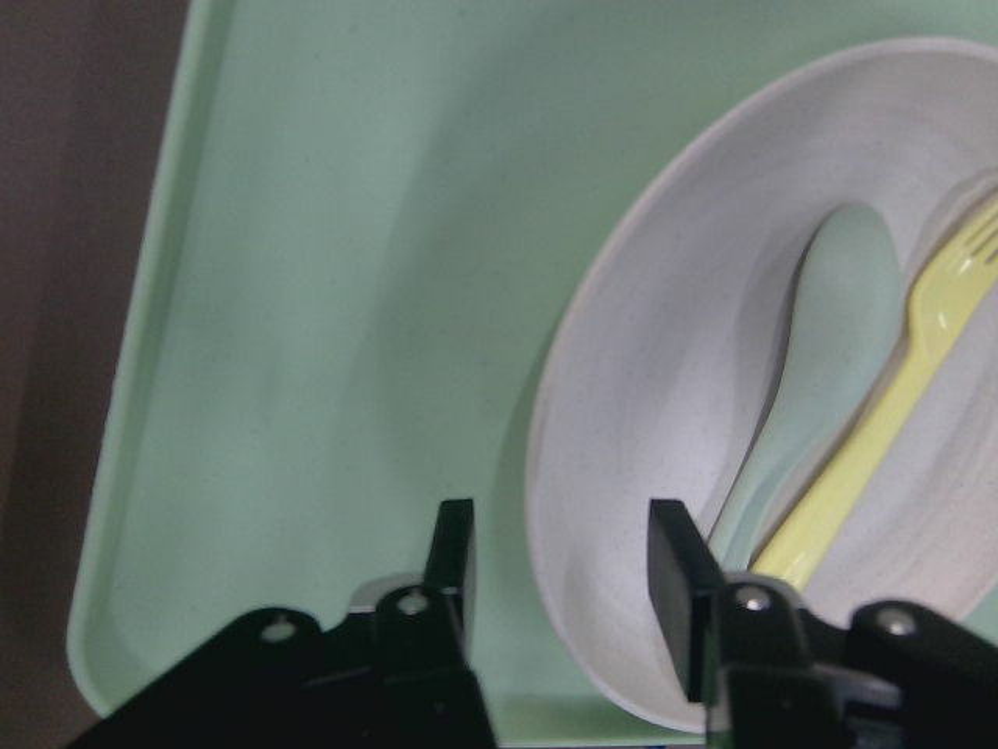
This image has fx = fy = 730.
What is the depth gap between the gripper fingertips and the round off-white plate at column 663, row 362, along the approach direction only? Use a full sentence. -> The fingertips would draw level with the round off-white plate at column 663, row 362 after a forward move of 2.1 inches.
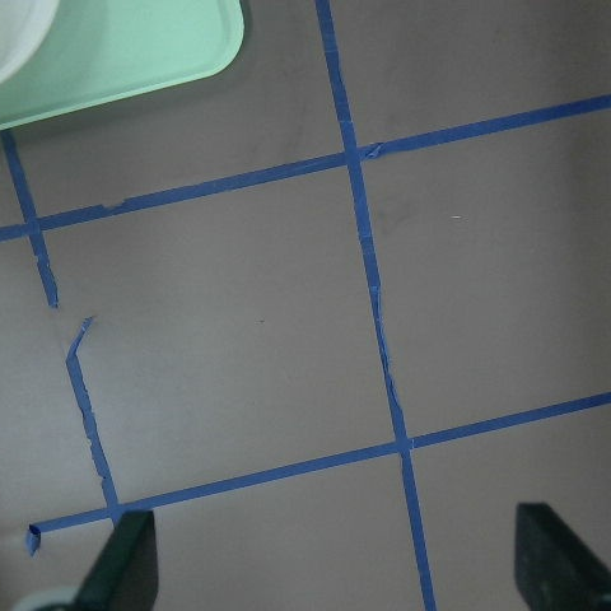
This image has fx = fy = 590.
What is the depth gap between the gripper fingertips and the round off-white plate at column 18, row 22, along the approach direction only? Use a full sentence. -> The fingertips would draw level with the round off-white plate at column 18, row 22 after a forward move of 10.7 inches.
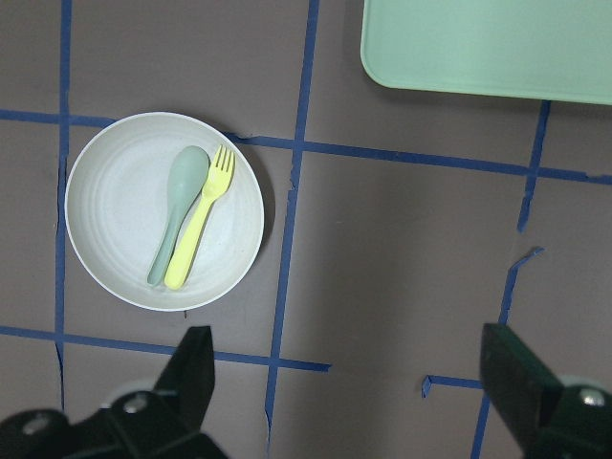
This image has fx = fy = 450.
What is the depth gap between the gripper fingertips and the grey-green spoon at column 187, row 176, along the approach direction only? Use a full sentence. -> The fingertips would draw level with the grey-green spoon at column 187, row 176 after a forward move of 11.6 inches.
